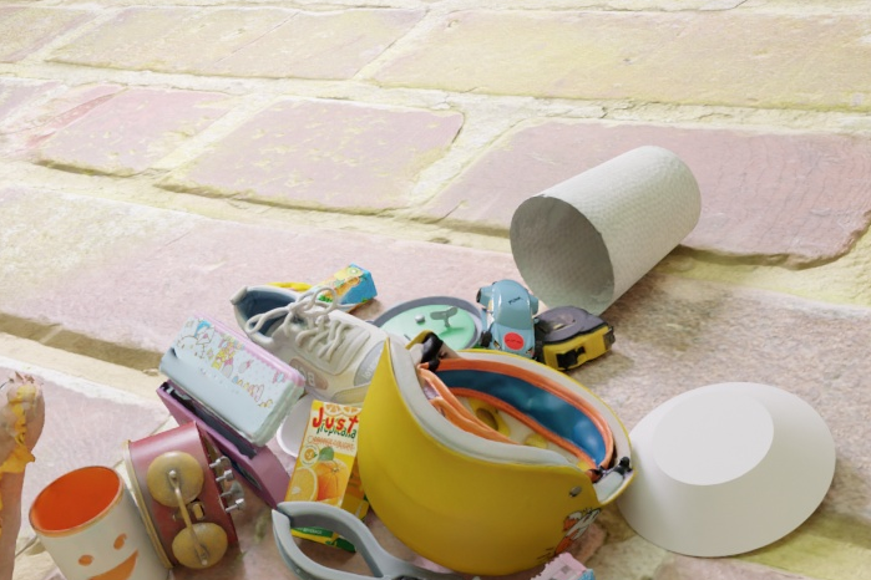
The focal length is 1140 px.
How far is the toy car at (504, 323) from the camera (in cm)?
105.5
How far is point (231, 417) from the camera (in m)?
1.01
